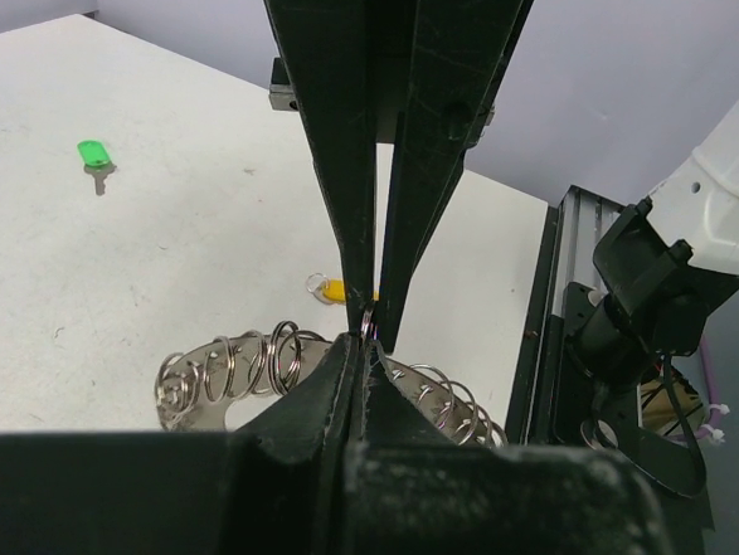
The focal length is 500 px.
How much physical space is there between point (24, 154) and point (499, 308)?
0.466m

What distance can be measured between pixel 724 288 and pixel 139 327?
403 mm

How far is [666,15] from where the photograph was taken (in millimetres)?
512

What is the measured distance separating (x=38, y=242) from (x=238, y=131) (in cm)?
25.6

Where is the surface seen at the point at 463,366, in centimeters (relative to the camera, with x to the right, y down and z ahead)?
(7.7, 7.3, 40.0)

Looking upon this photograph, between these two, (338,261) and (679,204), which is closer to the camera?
(679,204)

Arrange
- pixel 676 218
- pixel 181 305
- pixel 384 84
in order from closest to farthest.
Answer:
pixel 384 84 < pixel 676 218 < pixel 181 305

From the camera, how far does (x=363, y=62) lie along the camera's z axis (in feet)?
0.373

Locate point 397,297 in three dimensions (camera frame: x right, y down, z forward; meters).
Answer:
(0.008, 0.006, 0.150)

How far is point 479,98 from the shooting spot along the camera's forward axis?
0.118 m

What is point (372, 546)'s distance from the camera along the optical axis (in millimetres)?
29

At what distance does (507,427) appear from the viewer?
1.215 feet

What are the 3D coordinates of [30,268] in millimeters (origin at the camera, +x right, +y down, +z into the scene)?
(-256, -7, 374)

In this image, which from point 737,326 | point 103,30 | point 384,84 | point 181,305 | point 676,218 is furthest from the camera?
point 103,30

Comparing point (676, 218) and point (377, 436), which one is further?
point (676, 218)

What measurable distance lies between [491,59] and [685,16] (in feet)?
1.782

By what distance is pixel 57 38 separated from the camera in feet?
2.096

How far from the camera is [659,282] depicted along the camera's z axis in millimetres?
318

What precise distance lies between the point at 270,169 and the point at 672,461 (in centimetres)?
45.9

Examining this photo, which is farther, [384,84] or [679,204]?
[679,204]

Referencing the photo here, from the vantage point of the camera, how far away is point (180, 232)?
43.8 cm

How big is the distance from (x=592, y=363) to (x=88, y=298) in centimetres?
39.9

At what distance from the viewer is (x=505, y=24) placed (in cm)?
10.5
